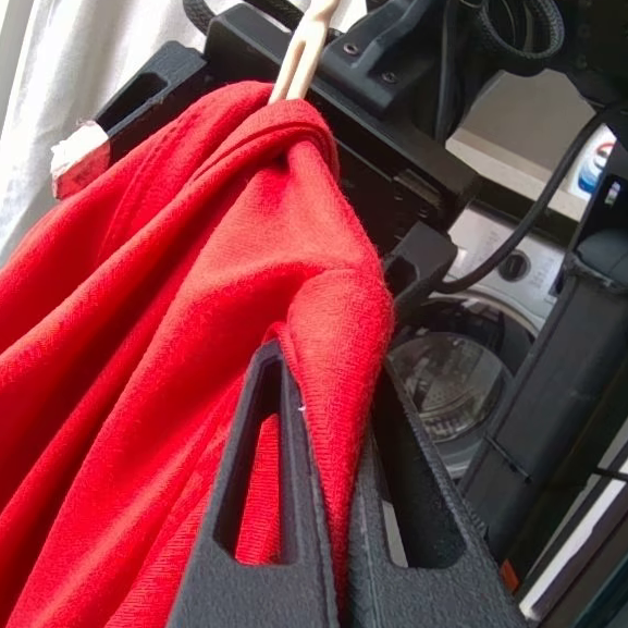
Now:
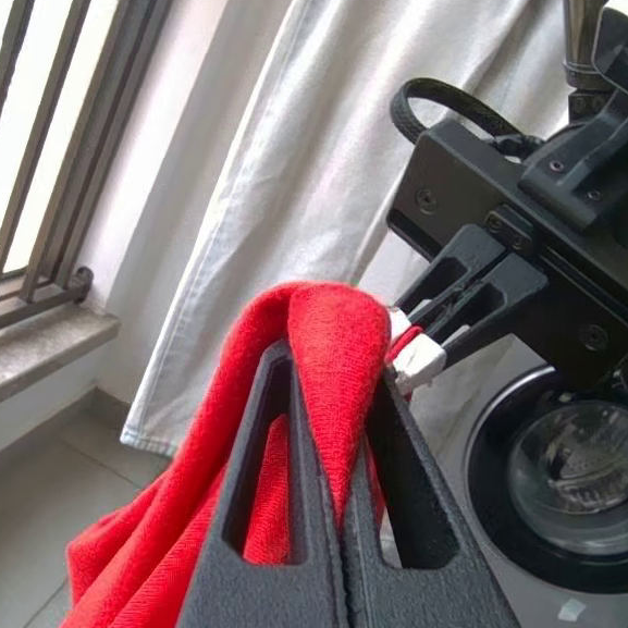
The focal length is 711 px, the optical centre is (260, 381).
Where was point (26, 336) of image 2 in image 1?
out of view
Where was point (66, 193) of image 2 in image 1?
out of view
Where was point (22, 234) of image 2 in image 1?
out of view
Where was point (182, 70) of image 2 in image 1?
out of view
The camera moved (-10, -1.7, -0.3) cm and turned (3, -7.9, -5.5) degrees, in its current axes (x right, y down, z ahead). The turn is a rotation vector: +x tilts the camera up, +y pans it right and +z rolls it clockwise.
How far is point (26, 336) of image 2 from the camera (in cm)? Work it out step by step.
In image 1: out of view, so can't triangulate
Depth by eye ≈ 128.7 cm
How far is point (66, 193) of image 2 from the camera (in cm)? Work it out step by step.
In image 1: out of view, so can't triangulate
Depth by eye ≈ 124.6 cm
